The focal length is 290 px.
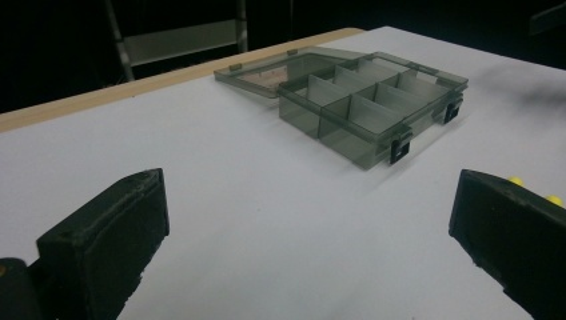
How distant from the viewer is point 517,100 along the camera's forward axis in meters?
0.404

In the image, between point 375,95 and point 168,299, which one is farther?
point 375,95

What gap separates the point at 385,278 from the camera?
0.635ft

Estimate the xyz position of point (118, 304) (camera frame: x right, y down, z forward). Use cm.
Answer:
(-3.6, 3.2, 6.4)

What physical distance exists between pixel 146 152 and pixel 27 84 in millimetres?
1206

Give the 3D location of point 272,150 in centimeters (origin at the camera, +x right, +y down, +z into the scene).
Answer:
(-1.0, -1.1, 29.7)

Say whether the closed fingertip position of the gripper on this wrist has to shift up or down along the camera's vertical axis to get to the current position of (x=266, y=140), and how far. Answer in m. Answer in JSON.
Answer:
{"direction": "up", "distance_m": 0.028}

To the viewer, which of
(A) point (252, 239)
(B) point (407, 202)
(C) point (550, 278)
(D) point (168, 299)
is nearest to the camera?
(C) point (550, 278)

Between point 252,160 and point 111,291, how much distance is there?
22.3 cm

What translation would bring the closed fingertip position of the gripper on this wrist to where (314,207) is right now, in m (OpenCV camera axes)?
(0.016, 0.031, 0.126)

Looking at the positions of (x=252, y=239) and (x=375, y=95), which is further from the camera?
(x=375, y=95)

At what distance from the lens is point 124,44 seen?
1.506 metres

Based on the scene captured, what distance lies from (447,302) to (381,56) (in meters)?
0.338

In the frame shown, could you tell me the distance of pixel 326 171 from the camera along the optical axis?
27.4 cm

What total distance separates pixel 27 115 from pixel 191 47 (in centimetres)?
158.4

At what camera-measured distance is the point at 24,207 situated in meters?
0.232

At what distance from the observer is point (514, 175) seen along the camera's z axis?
0.279 meters

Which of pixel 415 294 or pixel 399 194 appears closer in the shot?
pixel 415 294

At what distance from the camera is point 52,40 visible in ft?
3.593

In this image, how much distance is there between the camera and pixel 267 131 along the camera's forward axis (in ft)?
1.057

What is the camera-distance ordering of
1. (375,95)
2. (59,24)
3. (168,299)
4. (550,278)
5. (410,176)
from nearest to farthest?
(550,278) → (168,299) → (410,176) → (375,95) → (59,24)

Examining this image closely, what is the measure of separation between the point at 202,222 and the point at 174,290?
5.5 cm

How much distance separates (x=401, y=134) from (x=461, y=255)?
0.365ft

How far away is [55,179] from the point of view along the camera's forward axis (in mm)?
257

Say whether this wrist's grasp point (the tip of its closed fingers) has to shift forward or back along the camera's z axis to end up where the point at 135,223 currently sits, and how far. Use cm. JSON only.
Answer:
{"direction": "back", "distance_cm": 4.4}

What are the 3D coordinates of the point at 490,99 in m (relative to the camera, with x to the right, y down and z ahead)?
(0.292, -0.086, 0.405)

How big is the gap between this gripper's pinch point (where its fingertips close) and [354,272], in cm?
11.4
